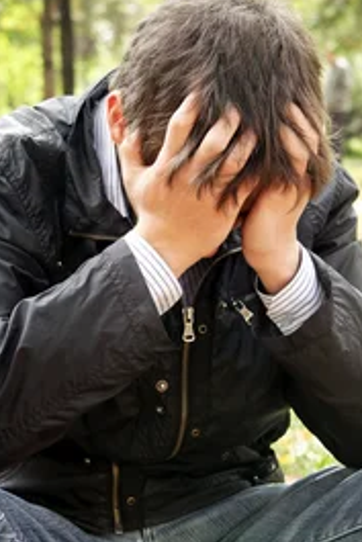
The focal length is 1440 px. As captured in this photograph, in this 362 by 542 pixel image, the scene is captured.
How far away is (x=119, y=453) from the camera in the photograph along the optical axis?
252 cm

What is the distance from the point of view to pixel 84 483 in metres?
2.55

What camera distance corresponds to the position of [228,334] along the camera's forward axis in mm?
2514

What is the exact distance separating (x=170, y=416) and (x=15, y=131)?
579mm

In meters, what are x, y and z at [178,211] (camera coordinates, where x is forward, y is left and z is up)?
(2.28, 0.00, 0.09)

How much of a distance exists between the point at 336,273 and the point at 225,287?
198 mm

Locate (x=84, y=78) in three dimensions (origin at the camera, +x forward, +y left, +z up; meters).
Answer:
(33.16, 2.22, 4.44)

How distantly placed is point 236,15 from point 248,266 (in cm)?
47

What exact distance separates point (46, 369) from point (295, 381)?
48cm

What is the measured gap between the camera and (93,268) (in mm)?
2280

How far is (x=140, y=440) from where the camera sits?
2.51m

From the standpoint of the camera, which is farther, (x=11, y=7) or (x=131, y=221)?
(x=11, y=7)

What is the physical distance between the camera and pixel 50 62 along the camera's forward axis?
1807 centimetres

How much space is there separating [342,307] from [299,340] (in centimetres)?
9

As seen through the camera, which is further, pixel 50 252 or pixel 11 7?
pixel 11 7

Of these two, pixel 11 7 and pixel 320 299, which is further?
pixel 11 7

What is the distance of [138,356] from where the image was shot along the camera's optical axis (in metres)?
2.27

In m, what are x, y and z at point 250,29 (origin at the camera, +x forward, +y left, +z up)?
(2.27, -0.11, 0.38)

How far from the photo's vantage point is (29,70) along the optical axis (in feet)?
91.6

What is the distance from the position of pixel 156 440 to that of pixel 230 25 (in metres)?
0.73

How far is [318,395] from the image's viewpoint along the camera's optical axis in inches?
96.1
